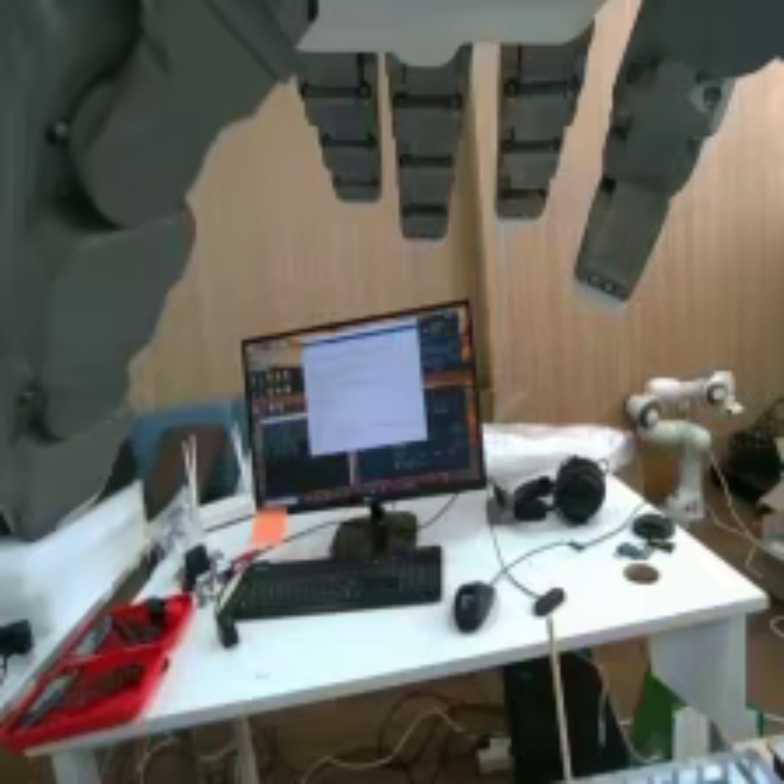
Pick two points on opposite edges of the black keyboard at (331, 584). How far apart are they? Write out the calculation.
Actual span: about 39.7 cm
Edges: (230, 595), (439, 574)
Apparent span = sqrt((439 - 230)^2 + (595 - 574)^2) = 210 px
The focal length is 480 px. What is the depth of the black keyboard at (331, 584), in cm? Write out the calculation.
Depth = focal length * actual span / apparent span = 480 * 39.7 / 210 = 90.7 cm
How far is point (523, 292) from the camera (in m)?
2.512
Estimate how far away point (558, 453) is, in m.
1.157
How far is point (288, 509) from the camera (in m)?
1.107
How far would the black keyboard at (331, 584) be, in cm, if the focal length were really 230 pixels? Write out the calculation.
Depth = focal length * actual span / apparent span = 230 * 39.7 / 210 = 43.5 cm
